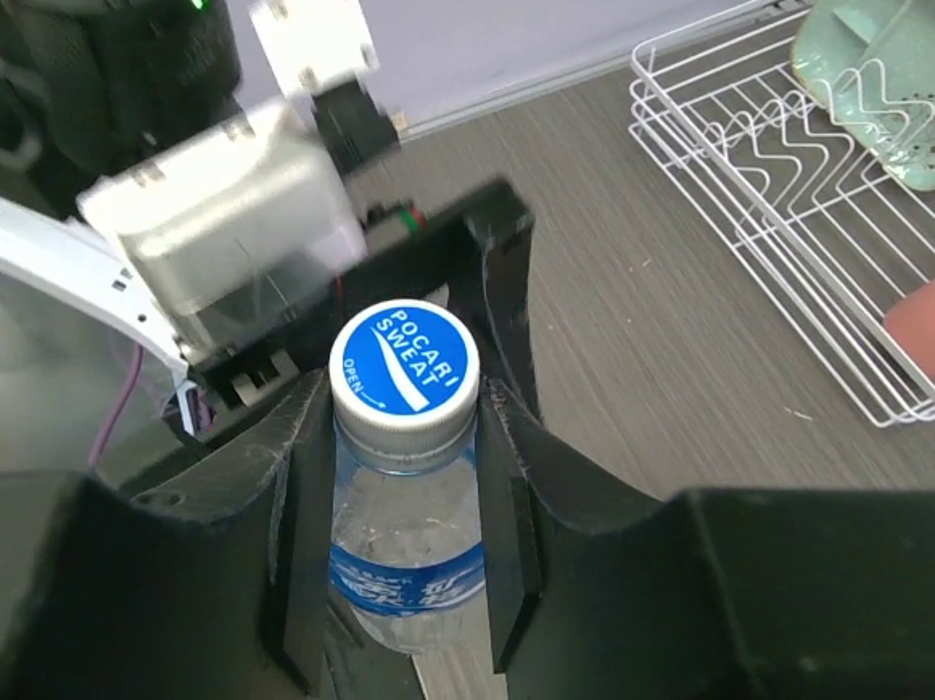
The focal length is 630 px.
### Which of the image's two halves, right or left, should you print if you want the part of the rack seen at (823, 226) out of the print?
Left

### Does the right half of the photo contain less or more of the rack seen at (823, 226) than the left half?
More

